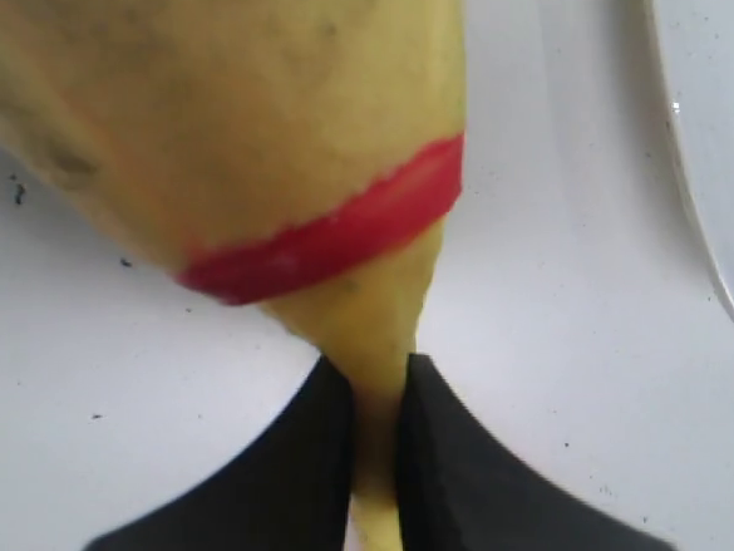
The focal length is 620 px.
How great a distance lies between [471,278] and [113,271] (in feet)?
0.29

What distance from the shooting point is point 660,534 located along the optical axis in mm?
208

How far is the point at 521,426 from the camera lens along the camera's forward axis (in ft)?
0.60

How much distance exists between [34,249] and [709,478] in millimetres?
209

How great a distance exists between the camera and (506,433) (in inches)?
7.16

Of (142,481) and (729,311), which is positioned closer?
(142,481)

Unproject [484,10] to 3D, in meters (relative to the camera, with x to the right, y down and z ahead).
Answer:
(0.026, -0.059, 0.138)

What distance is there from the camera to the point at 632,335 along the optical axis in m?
0.18

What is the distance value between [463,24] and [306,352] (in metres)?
0.09

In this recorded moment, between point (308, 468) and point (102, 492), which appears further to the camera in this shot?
point (102, 492)

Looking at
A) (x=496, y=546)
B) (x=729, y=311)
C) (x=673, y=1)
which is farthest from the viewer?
(x=729, y=311)

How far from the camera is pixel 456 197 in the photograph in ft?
0.47

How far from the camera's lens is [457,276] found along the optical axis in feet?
0.53

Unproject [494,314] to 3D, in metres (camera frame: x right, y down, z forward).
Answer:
(0.035, 0.010, 0.167)

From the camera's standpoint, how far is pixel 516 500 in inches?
2.69

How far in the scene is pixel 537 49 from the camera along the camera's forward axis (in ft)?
0.47

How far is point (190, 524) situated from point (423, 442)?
0.03 meters

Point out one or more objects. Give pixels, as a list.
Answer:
- red collar (333, 232)
